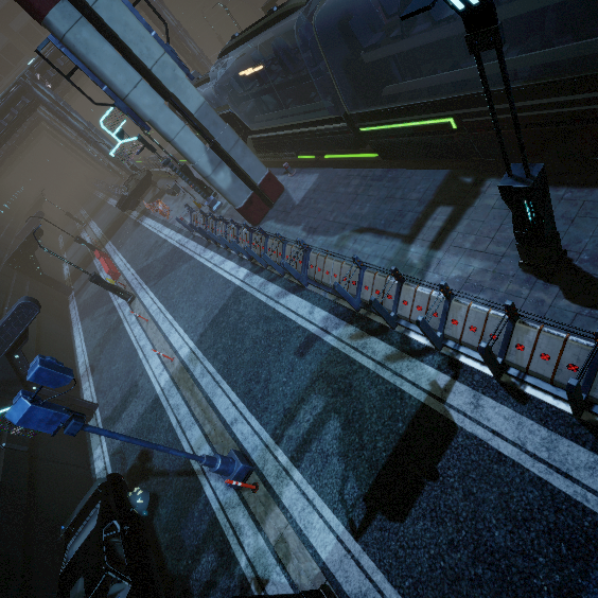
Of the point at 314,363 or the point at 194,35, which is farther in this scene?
the point at 194,35

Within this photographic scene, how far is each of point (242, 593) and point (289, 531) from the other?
5.13 ft

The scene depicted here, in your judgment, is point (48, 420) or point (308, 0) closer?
point (48, 420)

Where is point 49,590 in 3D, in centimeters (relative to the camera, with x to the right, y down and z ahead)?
(-601, 698, 839)

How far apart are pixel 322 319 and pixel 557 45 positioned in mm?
8571

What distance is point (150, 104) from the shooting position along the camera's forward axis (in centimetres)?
1100

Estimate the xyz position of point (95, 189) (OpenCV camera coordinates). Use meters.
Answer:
(-33.43, -18.13, 54.50)

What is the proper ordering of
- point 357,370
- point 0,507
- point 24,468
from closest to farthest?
point 357,370 → point 0,507 → point 24,468

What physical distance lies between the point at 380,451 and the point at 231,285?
871cm

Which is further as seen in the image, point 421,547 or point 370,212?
point 370,212

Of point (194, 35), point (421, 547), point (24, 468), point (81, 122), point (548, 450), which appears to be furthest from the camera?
point (194, 35)

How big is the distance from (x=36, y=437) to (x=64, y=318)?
14291 millimetres

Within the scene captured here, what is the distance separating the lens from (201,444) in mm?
10081

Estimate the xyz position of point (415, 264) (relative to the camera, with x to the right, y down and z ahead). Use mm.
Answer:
(2987, -906, 8768)

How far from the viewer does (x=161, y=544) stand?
9095 millimetres

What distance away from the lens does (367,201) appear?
1121 centimetres

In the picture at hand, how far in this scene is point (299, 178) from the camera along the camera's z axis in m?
14.8

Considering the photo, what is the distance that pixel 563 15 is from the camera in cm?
740

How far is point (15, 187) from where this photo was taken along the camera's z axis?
71951 mm

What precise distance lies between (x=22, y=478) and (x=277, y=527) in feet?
27.3

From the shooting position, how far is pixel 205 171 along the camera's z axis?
12754 millimetres

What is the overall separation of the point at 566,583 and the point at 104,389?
16.5 meters

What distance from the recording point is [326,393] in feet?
27.6
